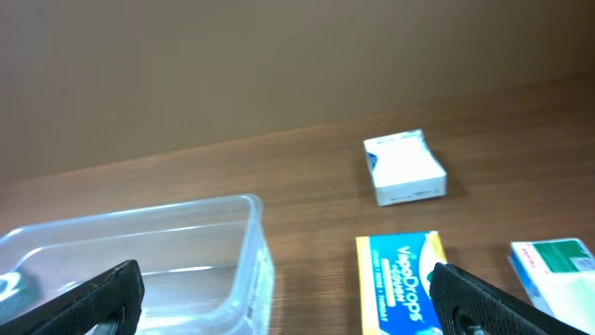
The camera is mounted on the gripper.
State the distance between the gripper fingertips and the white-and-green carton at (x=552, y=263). approximately 27.1 cm
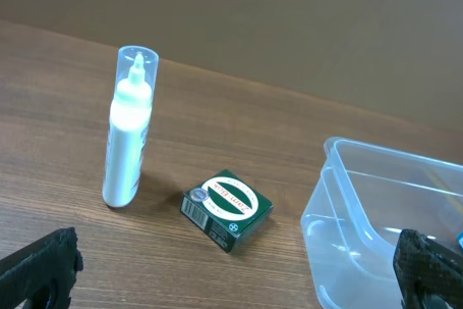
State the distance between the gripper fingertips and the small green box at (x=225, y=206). approximately 20.7 cm
